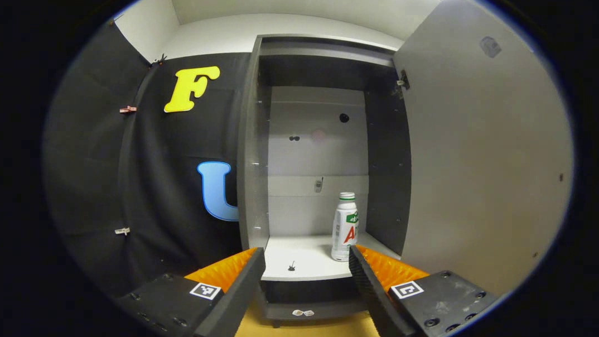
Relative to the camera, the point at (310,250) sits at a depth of 45cm.
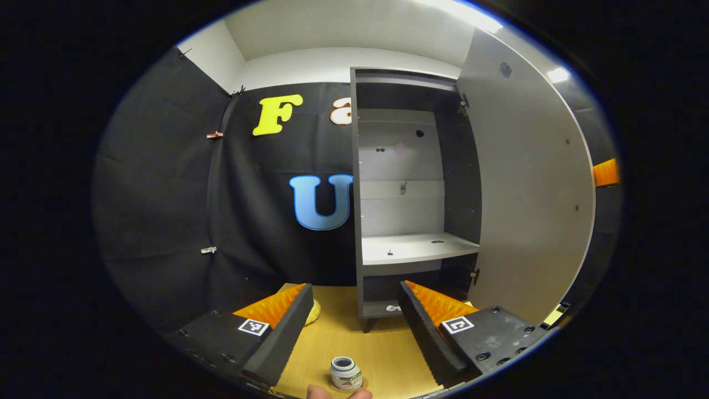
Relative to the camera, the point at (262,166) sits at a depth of 81cm.
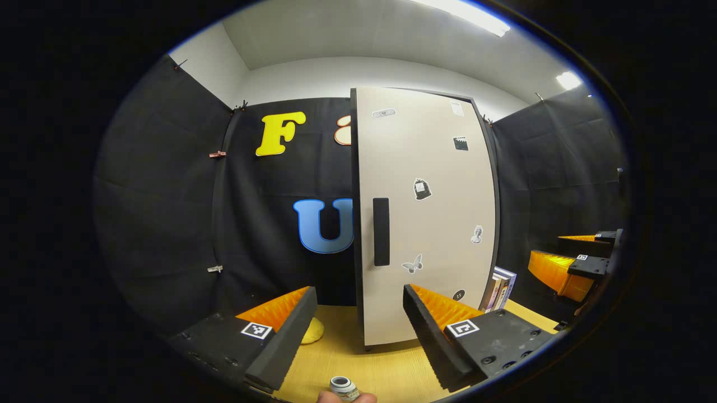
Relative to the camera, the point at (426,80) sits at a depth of 92cm.
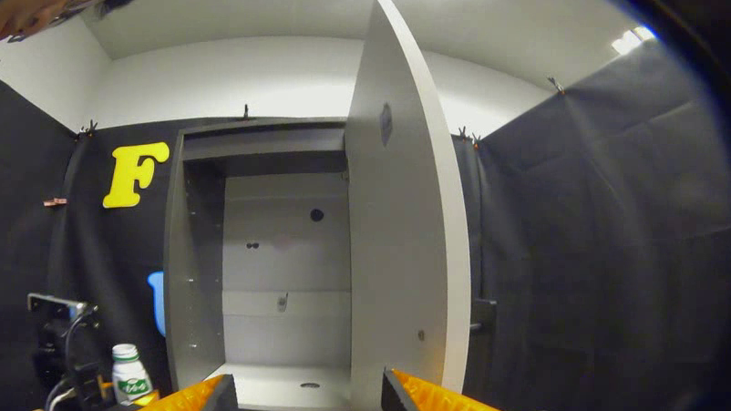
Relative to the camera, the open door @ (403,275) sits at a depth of 22cm.
